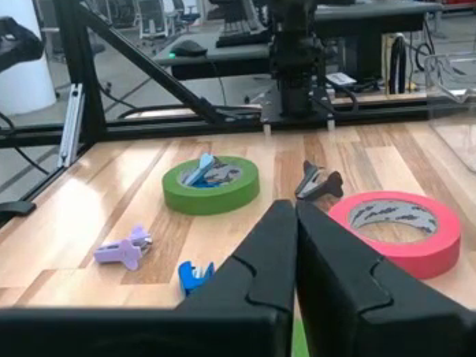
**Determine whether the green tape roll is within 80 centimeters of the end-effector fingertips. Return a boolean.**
true

